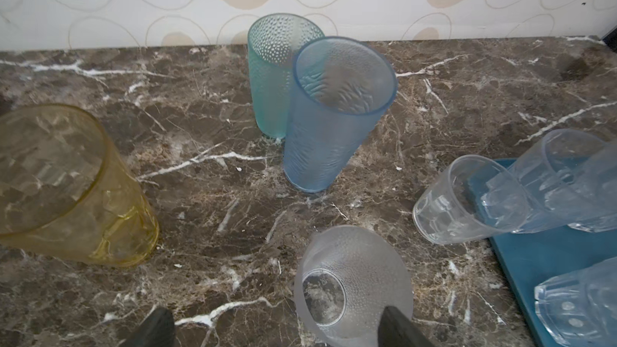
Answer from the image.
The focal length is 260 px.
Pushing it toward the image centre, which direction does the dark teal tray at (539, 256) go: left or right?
left
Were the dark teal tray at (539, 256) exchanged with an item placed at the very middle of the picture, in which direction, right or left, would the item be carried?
right
